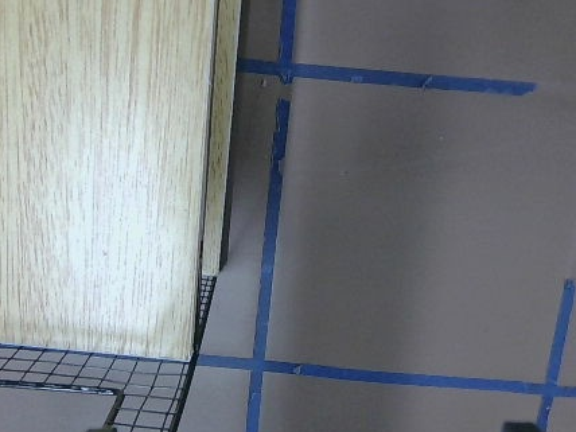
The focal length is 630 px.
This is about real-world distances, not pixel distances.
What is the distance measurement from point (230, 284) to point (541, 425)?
295 mm

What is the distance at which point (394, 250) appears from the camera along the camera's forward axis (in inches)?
19.79

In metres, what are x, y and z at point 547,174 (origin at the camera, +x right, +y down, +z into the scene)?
(0.196, -0.032, 0.484)

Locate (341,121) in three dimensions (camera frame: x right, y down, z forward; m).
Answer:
(0.039, -0.070, 0.471)

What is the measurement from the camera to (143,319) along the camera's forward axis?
37.7 centimetres

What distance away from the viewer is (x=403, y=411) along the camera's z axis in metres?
0.55

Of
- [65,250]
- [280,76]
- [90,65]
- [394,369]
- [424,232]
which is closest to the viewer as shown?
[90,65]

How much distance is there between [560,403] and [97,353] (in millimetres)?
390

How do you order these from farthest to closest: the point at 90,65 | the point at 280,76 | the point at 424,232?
the point at 424,232, the point at 280,76, the point at 90,65

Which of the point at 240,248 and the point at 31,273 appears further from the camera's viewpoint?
the point at 240,248

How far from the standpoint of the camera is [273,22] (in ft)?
1.47

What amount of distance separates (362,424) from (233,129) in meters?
0.28

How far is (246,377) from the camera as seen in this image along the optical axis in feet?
1.75

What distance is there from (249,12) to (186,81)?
0.426 ft

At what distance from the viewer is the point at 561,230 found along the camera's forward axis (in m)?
0.50

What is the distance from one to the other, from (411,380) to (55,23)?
39.5cm

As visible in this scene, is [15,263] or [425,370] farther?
[425,370]

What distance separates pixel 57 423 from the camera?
54.2 cm

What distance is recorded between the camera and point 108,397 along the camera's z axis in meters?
0.54

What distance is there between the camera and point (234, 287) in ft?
1.68

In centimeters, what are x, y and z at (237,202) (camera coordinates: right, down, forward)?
(-3.9, -1.0, 48.9)

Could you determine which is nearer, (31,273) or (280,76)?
(31,273)

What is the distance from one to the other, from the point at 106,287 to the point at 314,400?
9.95 inches
